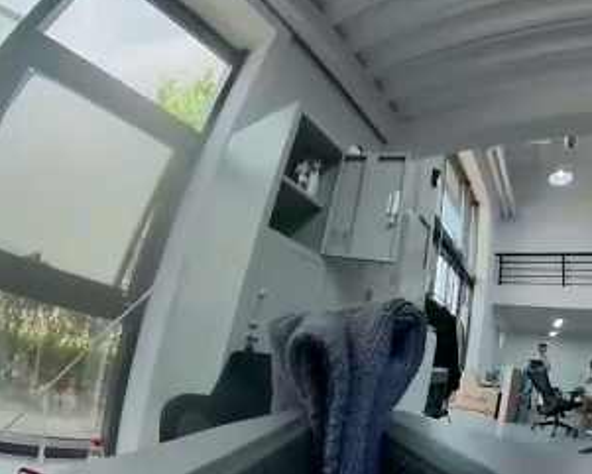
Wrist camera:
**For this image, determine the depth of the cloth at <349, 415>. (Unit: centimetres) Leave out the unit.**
7.5

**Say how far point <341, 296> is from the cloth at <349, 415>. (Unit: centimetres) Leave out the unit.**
105.9

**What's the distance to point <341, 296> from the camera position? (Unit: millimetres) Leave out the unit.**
1108

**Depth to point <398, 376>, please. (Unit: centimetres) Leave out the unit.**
8.5

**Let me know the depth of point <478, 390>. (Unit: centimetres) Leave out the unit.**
415.9

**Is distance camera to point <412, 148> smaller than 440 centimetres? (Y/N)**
Y.

